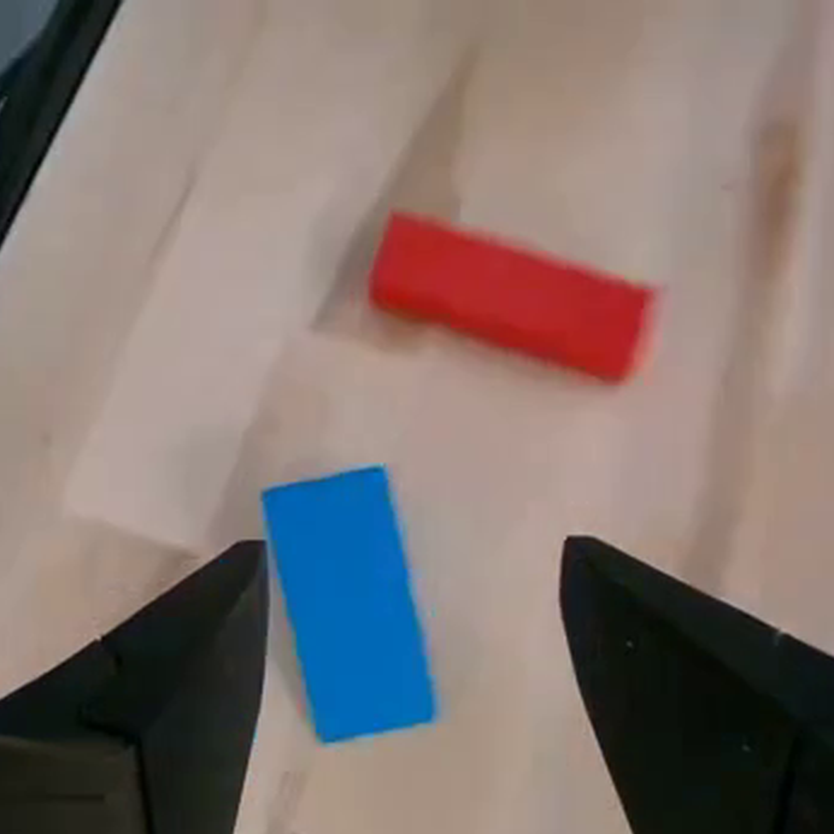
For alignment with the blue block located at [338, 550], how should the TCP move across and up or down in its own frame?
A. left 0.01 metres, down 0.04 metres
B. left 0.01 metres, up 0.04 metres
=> A
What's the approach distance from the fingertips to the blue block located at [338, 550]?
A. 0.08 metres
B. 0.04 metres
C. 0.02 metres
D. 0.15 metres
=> A
